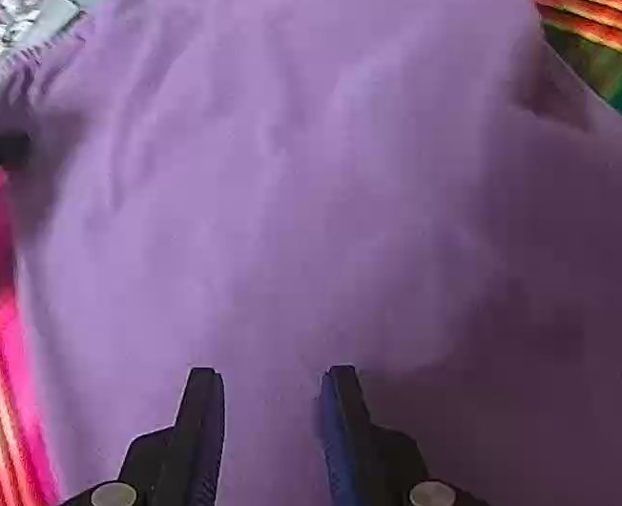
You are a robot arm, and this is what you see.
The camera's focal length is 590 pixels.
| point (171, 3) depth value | 290 millimeters |
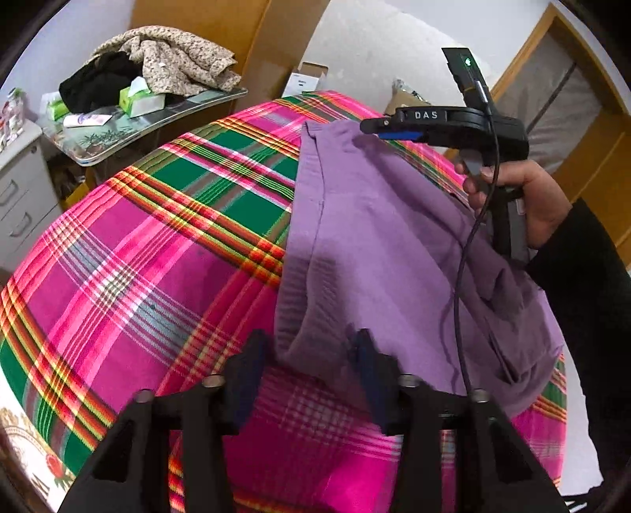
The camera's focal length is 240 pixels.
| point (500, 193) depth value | 172 millimeters |
